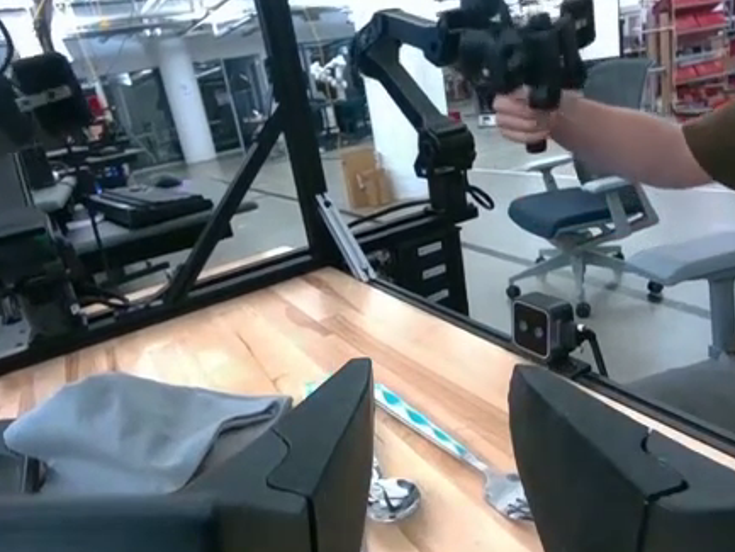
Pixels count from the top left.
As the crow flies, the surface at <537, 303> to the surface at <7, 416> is 50.5 centimeters.
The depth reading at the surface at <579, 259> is 253.9 centimeters.
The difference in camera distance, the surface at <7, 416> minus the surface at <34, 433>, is 13.2 centimeters.
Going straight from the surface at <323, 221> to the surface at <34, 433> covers 47.2 centimeters.
